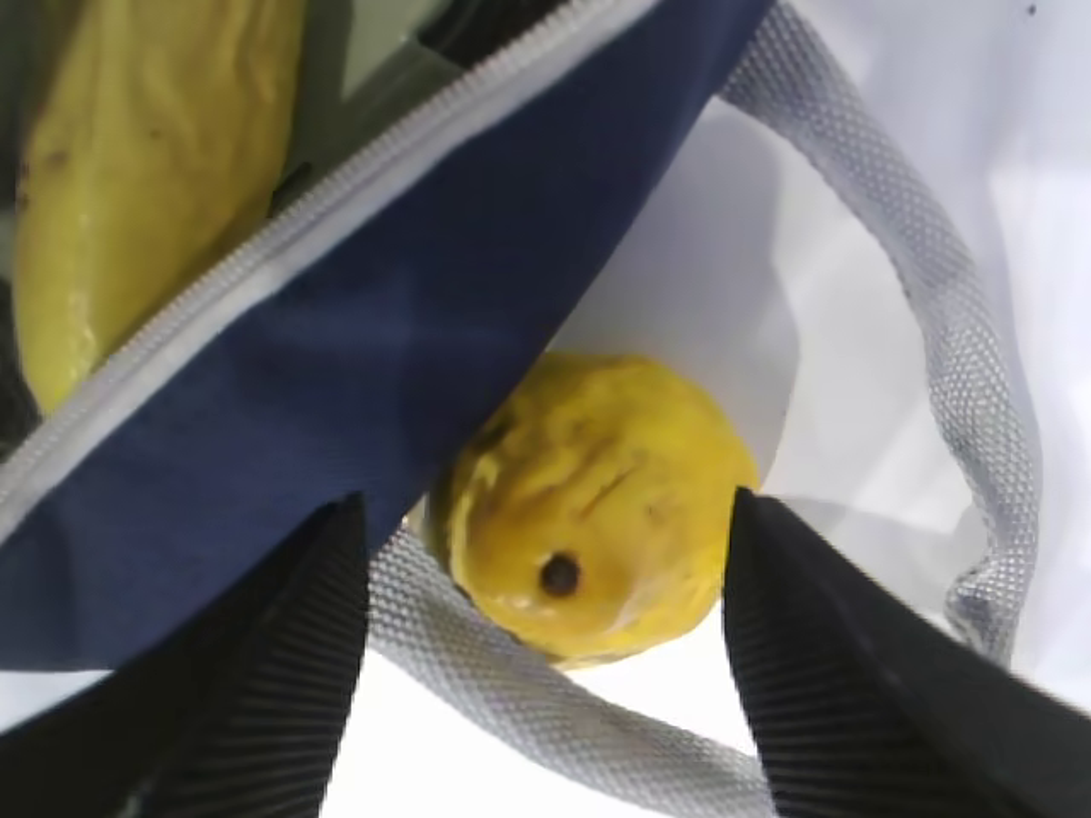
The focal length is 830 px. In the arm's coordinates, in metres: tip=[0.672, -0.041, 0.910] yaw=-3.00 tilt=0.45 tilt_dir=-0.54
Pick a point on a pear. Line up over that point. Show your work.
Pear: pixel (599, 495)
Spot straight below the gripper: (575, 518)
Error right in the image ≈ 0.002 m
Error up in the image ≈ 0.003 m
Image right, in the arm's axes = (cos(yaw), sin(yaw)) = (cos(-3.00), sin(-3.00)) = (-0.990, -0.141)
Image up, in the arm's axes = (-sin(yaw), cos(yaw)) = (0.141, -0.990)
Move = error right × image right + error up × image up = 0.002 × (-0.990, -0.141) + 0.003 × (0.141, -0.990) = (-0.002, -0.003) m
Target = tip + move = (0.672, -0.041) + (-0.002, -0.003) = (0.670, -0.044) m
Distance to move = √((-0.002)² + (-0.003)²) = 0.004 m
Lined up before moving (within 0.02 m)? 0.004 < 0.02, so yes
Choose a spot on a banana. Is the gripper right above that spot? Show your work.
Banana: pixel (137, 188)
Spot straight below the gripper: (575, 518)
Error right in the image ≈ -0.065 m
Error up in the image ≈ 0.054 m
Image right, in the arm's axes = (cos(yaw), sin(yaw)) = (cos(-3.00), sin(-3.00)) = (-0.990, -0.141)
Image up, in the arm's axes = (-sin(yaw), cos(yaw)) = (0.141, -0.990)
Move = error right × image right + error up × image up = -0.065 × (-0.990, -0.141) + 0.054 × (0.141, -0.990) = (0.072, -0.044) m
Target = tip + move = (0.672, -0.041) + (0.072, -0.044) = (0.744, -0.085) m
Distance to move = √(0.072² + (-0.044)²) = 0.084 m
Lined up (within 0.02 m)? 0.084 ≥ 0.02, so no
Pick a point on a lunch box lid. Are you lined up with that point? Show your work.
Lunch box lid: pixel (367, 62)
Spot straight below the gripper: (575, 518)
Error right in the image ≈ -0.048 m
Error up in the image ≈ 0.080 m
Image right, in the arm's axes = (cos(yaw), sin(yaw)) = (cos(-3.00), sin(-3.00)) = (-0.990, -0.141)
Image up, in the arm's axes = (-sin(yaw), cos(yaw)) = (0.141, -0.990)
Move = error right × image right + error up × image up = -0.048 × (-0.990, -0.141) + 0.080 × (0.141, -0.990) = (0.059, -0.072) m
Target = tip + move = (0.672, -0.041) + (0.059, -0.072) = (0.731, -0.113) m
Distance to move = √(0.059² + (-0.072)²) = 0.093 m
Lined up (within 0.02 m)? 0.093 ≥ 0.02, so no
